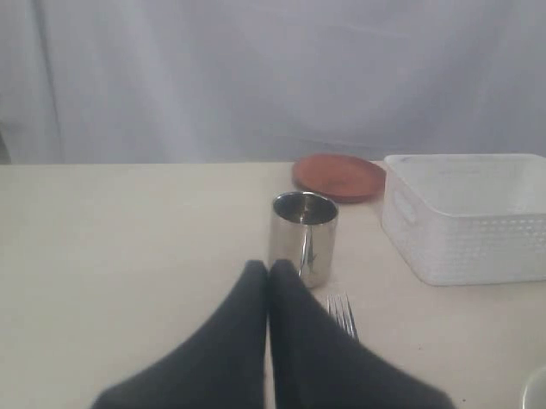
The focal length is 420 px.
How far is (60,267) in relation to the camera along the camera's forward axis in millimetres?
457

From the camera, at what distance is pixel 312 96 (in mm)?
1069

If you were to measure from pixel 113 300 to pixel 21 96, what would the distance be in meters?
0.71

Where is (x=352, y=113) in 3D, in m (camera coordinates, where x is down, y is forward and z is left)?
(-0.240, 1.107, -0.209)

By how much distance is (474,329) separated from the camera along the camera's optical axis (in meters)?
0.41

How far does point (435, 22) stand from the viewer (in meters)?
1.02

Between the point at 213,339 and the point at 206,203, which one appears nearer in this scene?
the point at 213,339

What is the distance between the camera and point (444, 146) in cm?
117.6

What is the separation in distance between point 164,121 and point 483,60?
813 millimetres

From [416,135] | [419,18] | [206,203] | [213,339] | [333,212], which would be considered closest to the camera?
[213,339]

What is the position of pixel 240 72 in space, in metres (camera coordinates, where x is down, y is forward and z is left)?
(-0.317, 1.008, 0.078)

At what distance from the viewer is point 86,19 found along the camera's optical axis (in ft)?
2.87

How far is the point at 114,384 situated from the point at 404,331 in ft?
0.83

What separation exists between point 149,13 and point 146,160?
0.34 m

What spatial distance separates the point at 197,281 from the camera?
44.8 cm

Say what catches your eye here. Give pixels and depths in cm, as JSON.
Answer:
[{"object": "brown plate", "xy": [339, 176], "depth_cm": 69.4}, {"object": "cup", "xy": [305, 235], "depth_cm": 39.9}]

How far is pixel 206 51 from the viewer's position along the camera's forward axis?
38.03 inches

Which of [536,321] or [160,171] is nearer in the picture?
[536,321]
